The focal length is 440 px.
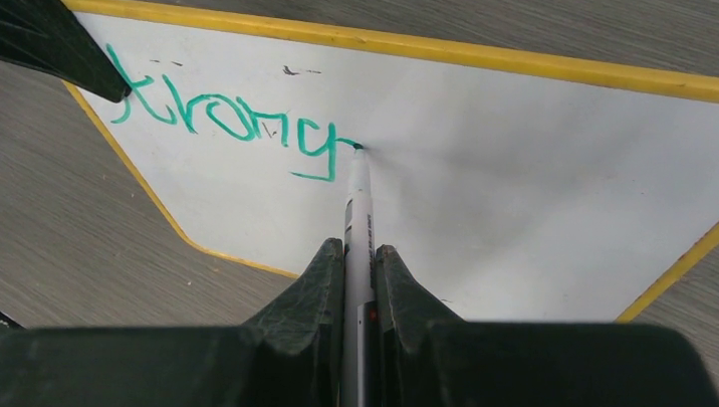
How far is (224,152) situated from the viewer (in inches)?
8.64

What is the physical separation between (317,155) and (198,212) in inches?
4.93

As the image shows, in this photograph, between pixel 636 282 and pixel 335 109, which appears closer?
pixel 335 109

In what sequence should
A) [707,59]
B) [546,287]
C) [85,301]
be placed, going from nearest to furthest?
[546,287] → [707,59] → [85,301]

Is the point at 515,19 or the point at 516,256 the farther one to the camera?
the point at 515,19

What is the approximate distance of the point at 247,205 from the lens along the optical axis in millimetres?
257

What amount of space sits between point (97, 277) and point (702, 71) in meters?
0.503

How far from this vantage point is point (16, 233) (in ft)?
1.396

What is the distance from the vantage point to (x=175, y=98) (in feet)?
0.641

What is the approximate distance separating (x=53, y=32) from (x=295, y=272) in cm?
19.6

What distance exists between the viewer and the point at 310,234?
10.33 inches

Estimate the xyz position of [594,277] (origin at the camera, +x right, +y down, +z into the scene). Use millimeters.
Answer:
(112, 35, 202)

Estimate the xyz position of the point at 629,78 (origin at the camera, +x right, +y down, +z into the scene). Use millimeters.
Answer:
(79, -37, 125)

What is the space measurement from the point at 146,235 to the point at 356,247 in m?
0.319

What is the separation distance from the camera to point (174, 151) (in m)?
0.232

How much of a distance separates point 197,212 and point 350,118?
6.19 inches

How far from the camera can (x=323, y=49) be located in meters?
0.150

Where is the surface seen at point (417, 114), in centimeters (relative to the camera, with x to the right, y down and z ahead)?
(2.1, -3.3, 16.0)

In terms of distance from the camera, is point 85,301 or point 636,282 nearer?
point 636,282

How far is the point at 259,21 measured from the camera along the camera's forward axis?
0.152 metres

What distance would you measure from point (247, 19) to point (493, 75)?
0.087 meters

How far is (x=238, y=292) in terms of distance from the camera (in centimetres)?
36.3

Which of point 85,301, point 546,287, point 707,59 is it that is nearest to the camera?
point 546,287
